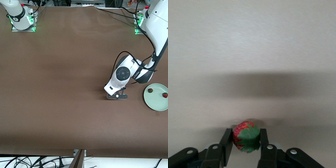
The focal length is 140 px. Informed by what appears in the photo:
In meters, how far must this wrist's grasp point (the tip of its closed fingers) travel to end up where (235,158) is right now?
0.037

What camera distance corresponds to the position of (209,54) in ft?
0.509

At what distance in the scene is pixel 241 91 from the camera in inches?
6.29

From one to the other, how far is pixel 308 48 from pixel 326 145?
120mm

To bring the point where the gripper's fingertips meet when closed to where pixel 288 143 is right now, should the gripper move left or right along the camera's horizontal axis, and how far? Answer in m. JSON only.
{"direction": "right", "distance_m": 0.054}

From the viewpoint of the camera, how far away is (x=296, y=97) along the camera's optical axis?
157 mm

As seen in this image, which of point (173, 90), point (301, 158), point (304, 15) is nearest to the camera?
point (301, 158)

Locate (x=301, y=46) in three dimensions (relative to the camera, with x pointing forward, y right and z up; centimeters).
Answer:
(14.7, 5.4, 4.1)

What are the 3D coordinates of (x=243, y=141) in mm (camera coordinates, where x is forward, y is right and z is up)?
(139, -8, -59)

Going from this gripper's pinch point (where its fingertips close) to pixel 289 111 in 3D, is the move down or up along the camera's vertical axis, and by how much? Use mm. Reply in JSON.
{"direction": "up", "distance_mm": 31}

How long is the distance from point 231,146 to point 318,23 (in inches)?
6.55

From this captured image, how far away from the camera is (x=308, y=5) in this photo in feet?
0.461

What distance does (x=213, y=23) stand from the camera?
15.0cm

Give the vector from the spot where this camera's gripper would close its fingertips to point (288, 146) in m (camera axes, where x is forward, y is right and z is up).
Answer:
(0.003, 0.053, -0.014)

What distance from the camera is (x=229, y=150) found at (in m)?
0.146

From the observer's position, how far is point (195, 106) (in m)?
0.166

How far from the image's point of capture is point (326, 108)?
0.156 metres

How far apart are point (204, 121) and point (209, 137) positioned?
0.84 inches

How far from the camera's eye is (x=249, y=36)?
5.88 inches

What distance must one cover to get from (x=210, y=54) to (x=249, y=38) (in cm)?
4.8

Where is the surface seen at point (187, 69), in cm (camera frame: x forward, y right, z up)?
(16.0, -7.6, 1.7)

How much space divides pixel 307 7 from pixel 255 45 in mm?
66

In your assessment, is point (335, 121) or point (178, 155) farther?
point (335, 121)

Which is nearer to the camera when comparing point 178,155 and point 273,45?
point 178,155

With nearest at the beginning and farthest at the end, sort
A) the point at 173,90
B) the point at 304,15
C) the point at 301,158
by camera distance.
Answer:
1. the point at 301,158
2. the point at 304,15
3. the point at 173,90

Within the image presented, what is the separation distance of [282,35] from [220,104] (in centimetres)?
10.7
